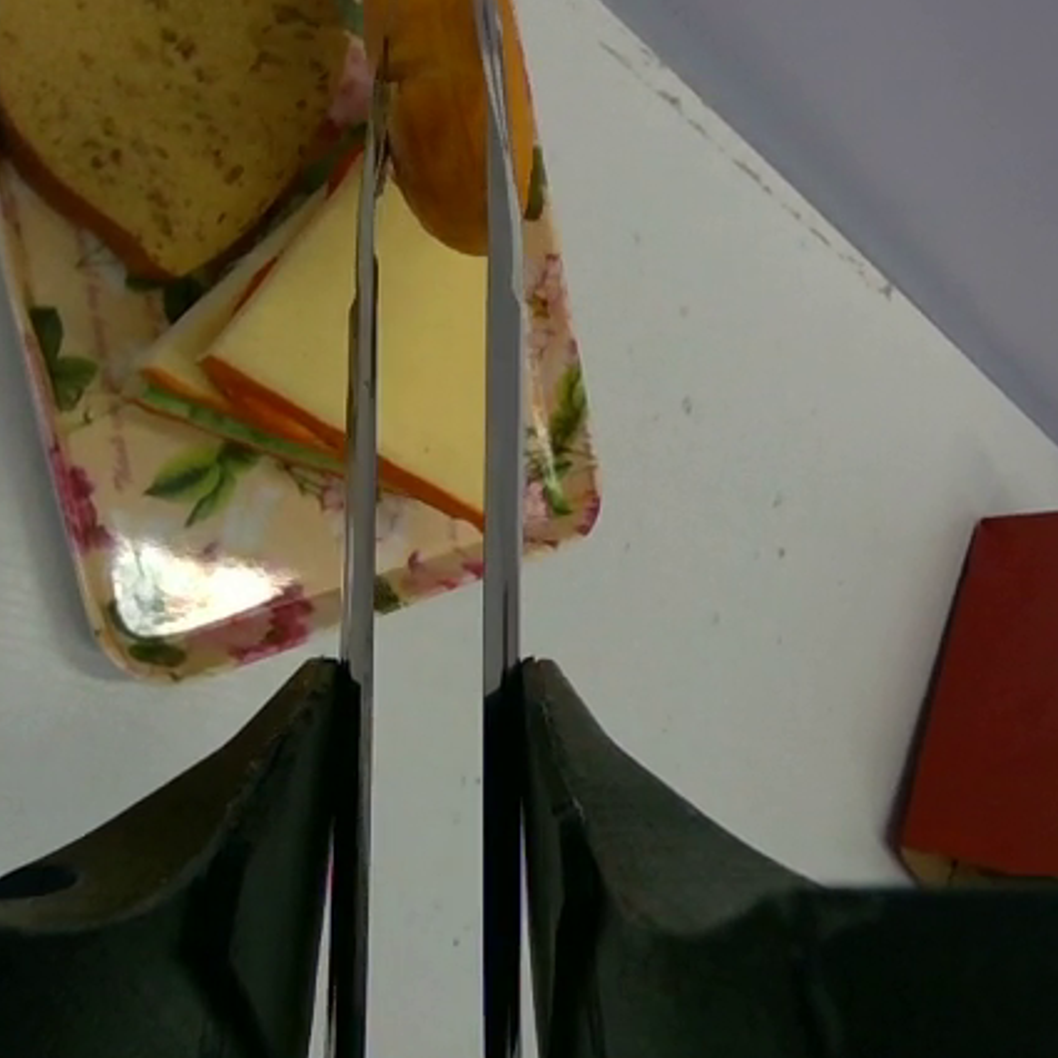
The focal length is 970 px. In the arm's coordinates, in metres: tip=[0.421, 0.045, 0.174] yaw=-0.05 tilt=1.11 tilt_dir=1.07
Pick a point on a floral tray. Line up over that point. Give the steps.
Floral tray: pixel (202, 541)
Spot straight below the gripper: (93, 635)
Offset right in the image ≈ 0.036 m
Offset up in the image ≈ 0.027 m
Image right, in the arm's axes = (cos(yaw), sin(yaw)) = (cos(-0.05), sin(-0.05)) = (0.999, -0.050)
Image up, in the arm's axes = (-sin(yaw), cos(yaw)) = (0.050, 0.999)
Move = offset right × image right + offset up × image up = 0.036 × (0.999, -0.050) + 0.027 × (0.050, 0.999) = (0.037, 0.025) m
New position = tip + move = (0.421, 0.045) + (0.037, 0.025) = (0.458, 0.070) m
Length of the move = √(0.037² + 0.025²) = 0.045 m
Lined up to begin with (within 0.02 m)? 0.045 ≥ 0.02, so no
